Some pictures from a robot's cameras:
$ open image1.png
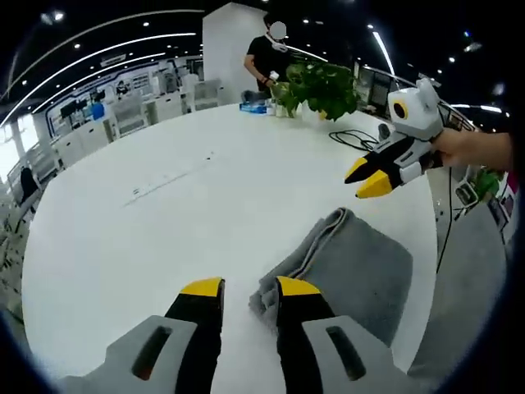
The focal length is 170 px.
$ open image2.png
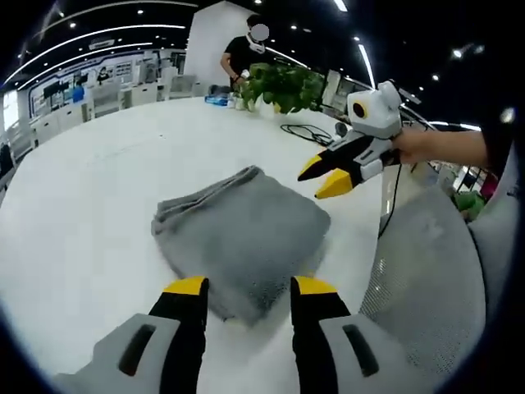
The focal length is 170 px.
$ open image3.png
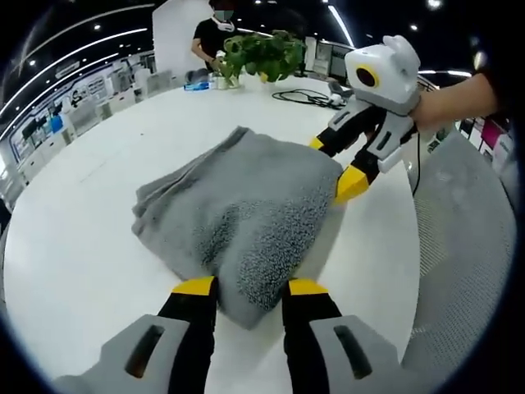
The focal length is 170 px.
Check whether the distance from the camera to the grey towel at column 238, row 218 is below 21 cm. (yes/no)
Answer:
yes
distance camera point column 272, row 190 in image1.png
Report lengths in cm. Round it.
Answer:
34
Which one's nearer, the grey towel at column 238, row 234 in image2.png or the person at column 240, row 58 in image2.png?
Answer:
grey towel
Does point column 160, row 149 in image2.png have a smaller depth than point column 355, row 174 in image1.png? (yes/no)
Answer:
no
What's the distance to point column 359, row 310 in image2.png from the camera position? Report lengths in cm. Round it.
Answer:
17
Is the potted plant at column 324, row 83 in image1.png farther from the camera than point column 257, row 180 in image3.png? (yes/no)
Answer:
yes
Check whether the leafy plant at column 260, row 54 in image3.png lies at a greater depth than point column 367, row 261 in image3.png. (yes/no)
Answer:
yes
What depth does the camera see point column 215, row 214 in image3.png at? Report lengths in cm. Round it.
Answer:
13
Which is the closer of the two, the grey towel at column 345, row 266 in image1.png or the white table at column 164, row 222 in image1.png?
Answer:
grey towel
